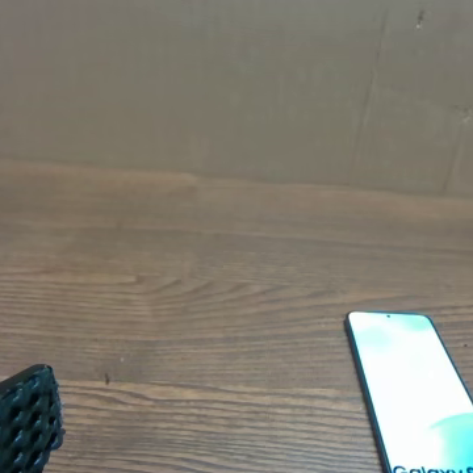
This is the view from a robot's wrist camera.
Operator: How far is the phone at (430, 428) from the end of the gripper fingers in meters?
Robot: 0.230 m.
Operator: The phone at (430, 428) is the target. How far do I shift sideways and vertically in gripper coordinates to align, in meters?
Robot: Right 0.107 m; down 0.161 m.
